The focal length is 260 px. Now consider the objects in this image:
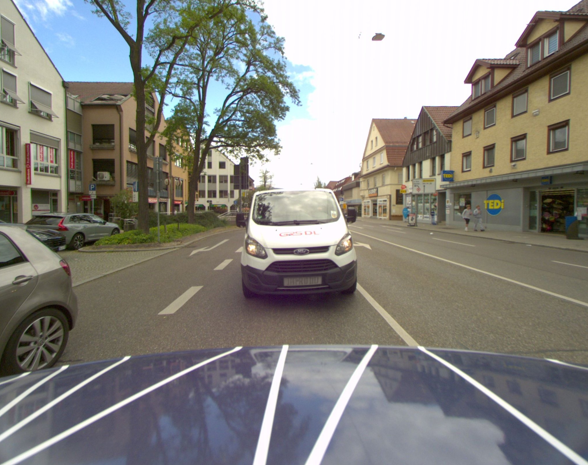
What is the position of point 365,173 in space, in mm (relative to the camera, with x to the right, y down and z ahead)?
(12045, -10057, 44640)

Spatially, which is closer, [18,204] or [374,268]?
[374,268]

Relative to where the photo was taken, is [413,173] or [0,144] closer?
[0,144]

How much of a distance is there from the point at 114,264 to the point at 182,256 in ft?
7.29

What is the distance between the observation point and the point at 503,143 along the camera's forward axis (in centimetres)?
1685

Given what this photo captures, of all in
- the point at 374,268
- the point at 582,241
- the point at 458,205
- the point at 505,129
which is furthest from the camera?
the point at 458,205

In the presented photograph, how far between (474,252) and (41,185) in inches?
1052

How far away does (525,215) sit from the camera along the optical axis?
15656mm

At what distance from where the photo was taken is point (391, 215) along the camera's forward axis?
3499cm

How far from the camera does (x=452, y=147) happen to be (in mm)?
21756

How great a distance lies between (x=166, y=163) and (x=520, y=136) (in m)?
34.1

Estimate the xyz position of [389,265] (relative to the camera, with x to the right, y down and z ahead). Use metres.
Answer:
(2.63, 0.90, 7.51)

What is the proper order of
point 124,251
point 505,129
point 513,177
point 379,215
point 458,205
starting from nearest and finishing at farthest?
point 124,251
point 513,177
point 505,129
point 458,205
point 379,215

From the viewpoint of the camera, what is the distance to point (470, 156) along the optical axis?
20150mm

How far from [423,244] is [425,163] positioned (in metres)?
17.7

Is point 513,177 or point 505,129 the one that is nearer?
point 513,177

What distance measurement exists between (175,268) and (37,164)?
19.1 m

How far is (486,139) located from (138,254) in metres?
22.3

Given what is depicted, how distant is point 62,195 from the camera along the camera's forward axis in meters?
20.3

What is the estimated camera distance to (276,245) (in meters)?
4.01

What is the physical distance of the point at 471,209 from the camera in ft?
55.3

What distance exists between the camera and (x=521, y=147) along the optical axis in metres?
15.7

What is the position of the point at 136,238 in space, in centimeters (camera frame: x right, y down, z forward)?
(-707, 25, 1160)
